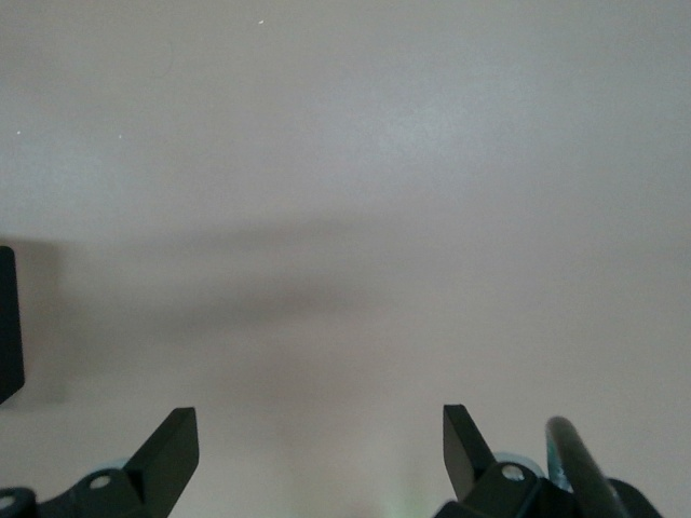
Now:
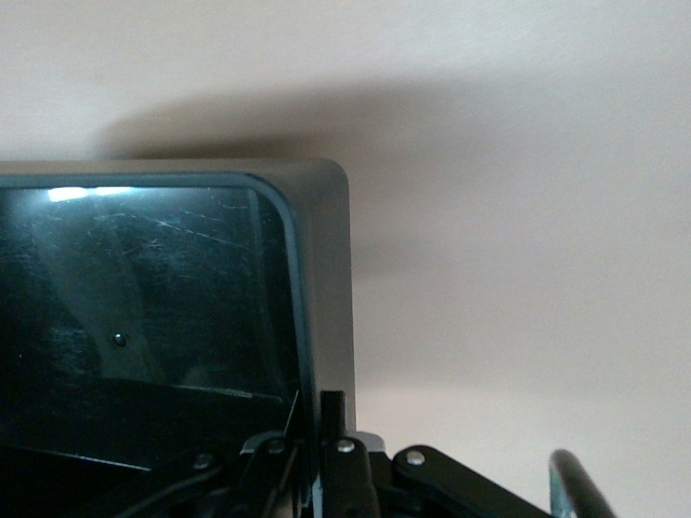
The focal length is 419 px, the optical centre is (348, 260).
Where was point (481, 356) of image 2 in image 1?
[441, 296]
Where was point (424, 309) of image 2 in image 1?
[408, 263]
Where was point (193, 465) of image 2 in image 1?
on the gripper
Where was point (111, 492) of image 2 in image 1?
on the gripper
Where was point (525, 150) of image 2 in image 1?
[464, 169]
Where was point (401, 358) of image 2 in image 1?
[391, 299]
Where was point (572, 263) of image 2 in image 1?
[491, 235]
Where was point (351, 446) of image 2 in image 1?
on the gripper
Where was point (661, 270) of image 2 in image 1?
[536, 239]
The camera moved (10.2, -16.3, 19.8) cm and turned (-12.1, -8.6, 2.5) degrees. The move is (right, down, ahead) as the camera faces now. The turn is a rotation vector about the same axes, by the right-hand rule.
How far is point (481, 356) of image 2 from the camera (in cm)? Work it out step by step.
Same point in image 1: (441, 296)
Lens distortion: small
Without the rotation = (441, 296) rotated by (12.1, 8.6, -2.5) degrees = (510, 201)
Shift in y = 201 - 356 = -155 px
Pixels from centre = 201 - 260 = -59 px
Depth = (focal length · move down - pixels from centre · move ahead) / shift = (419 · (-16.3) - (-59) · 19.8) / (-155) = (-6829.7 - (-1168.2)) / (-155) = -5661.5 / (-155) = 36.5 cm
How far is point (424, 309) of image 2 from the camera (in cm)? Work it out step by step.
Same point in image 1: (408, 263)
Lens distortion: small
Without the rotation = (408, 263) rotated by (12.1, 8.6, -2.5) degrees = (475, 167)
Shift in y = 167 - 309 = -142 px
Pixels from centre = 167 - 260 = -93 px
Depth = (focal length · move down - pixels from centre · move ahead) / shift = (419 · (-16.3) - (-93) · 19.8) / (-142) = (-6829.7 - (-1841.4)) / (-142) = -4988.3 / (-142) = 35.1 cm
